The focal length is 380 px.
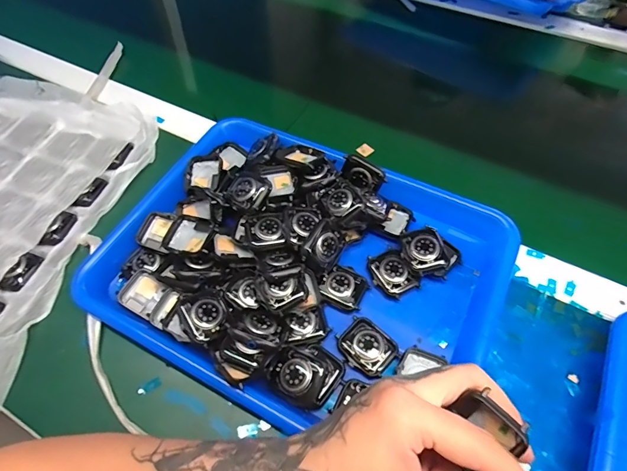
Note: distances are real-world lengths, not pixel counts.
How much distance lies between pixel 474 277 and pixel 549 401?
0.110 m

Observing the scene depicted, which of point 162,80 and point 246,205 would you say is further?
point 162,80

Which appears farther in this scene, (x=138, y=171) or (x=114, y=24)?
(x=114, y=24)

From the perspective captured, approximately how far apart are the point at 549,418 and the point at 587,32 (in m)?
0.556

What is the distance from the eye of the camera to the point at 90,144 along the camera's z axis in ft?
1.427

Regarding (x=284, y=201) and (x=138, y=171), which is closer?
(x=284, y=201)

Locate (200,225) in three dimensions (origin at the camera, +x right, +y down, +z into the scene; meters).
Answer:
(-0.105, -0.010, 0.355)

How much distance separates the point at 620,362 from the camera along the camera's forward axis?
28.2cm

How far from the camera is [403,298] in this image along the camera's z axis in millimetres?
335

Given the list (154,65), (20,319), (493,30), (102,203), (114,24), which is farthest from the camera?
(154,65)

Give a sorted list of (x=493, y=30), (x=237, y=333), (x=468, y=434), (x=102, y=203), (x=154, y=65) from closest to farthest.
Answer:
(x=468, y=434)
(x=237, y=333)
(x=102, y=203)
(x=493, y=30)
(x=154, y=65)

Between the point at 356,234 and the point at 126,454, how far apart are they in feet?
0.798

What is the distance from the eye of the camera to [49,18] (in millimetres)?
793

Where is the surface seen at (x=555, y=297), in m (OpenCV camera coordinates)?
(0.215, 0.055, 0.340)

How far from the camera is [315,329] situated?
320 millimetres

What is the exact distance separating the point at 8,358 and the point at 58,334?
0.122 ft

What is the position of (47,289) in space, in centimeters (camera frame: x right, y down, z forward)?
(-24.2, 4.9, 34.8)

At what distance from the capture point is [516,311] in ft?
1.095

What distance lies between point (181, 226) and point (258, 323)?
0.124 meters

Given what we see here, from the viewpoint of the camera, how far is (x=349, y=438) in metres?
0.188

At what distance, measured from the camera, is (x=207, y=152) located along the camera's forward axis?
410mm

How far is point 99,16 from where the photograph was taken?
87.0 cm

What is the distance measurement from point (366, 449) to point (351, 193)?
220 millimetres
